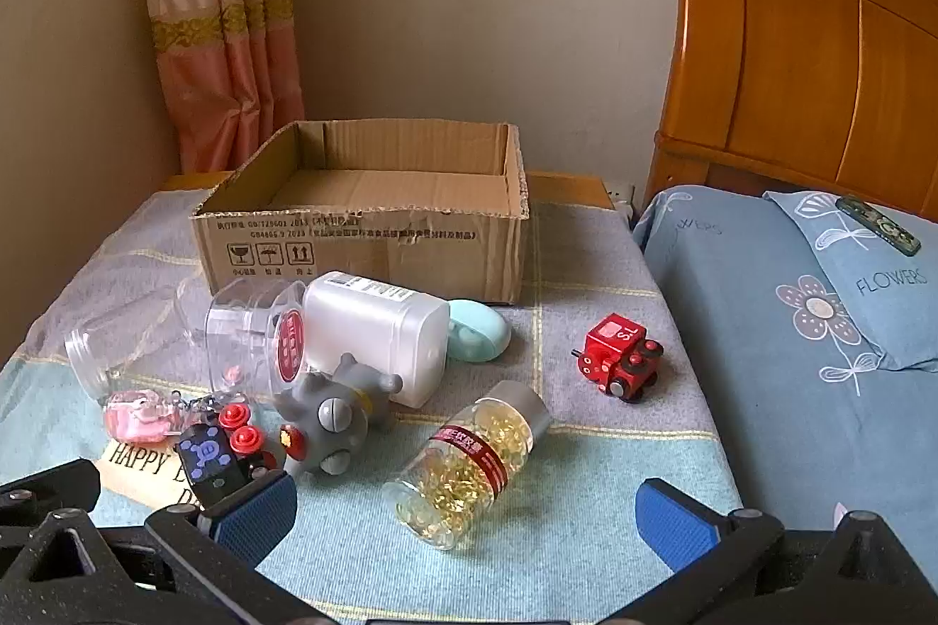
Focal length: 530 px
the pill bottle located at (469, 464) breadth (inches) ... 2
farther from lens, the pill bottle located at (469, 464) or the cardboard box located at (371, 224) ... cardboard box
the pill bottle located at (469, 464) len (inches) ... 4
distance between the pill bottle located at (469, 464) and the cardboard box located at (371, 224) (inches) ... 8
